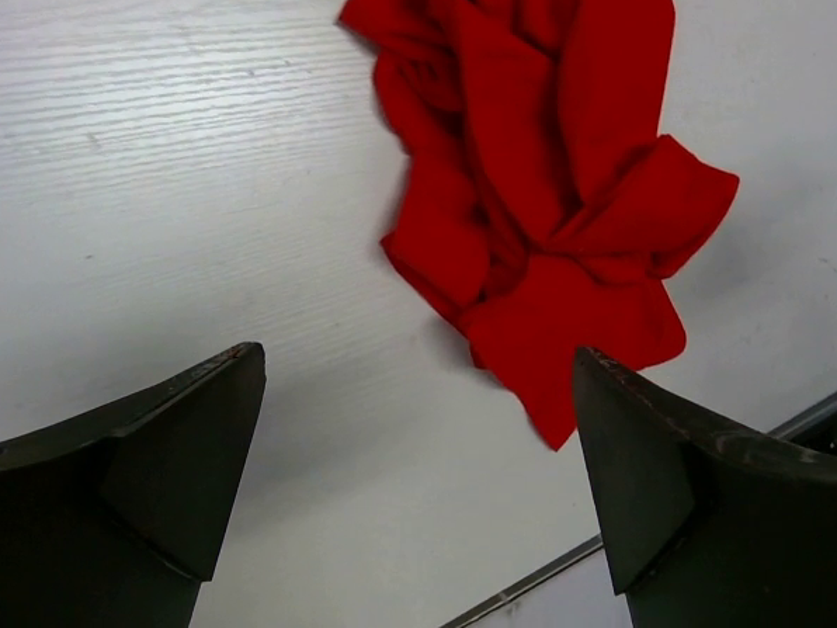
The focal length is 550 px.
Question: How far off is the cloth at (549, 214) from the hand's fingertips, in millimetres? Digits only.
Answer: 170

